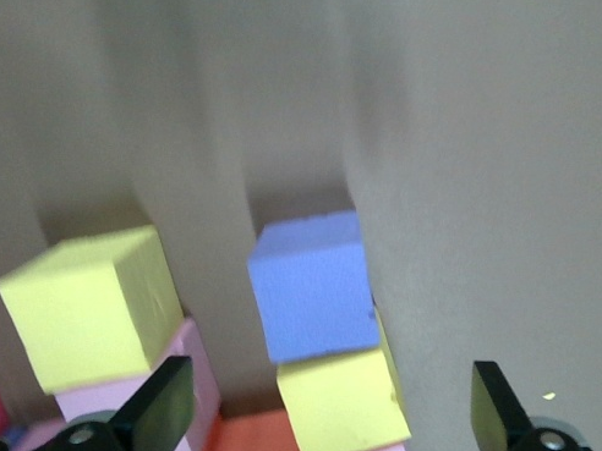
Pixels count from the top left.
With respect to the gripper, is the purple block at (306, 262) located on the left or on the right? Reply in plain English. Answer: Compared with the jaws, the purple block at (306, 262) is off to the left.
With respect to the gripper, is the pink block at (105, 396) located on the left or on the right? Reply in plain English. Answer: Compared with the jaws, the pink block at (105, 396) is off to the left.
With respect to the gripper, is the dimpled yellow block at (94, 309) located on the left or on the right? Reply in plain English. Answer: Compared with the jaws, the dimpled yellow block at (94, 309) is off to the left.
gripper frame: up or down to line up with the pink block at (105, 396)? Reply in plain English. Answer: In gripper coordinates, the vertical direction toward the pink block at (105, 396) is down.
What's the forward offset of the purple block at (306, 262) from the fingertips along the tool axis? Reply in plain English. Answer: The approach-axis offset between the TCP and the purple block at (306, 262) is 7.0 cm.
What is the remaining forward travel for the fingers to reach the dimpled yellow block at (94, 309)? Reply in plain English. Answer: The forward distance from the fingertips along the tool axis to the dimpled yellow block at (94, 309) is 7.5 cm.
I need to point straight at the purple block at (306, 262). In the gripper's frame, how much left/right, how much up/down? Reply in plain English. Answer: Aligning the claw with the purple block at (306, 262) in the end effector's frame takes 1.8 cm to the left and 2.9 cm up.
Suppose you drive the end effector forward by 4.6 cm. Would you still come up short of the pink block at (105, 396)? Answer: yes
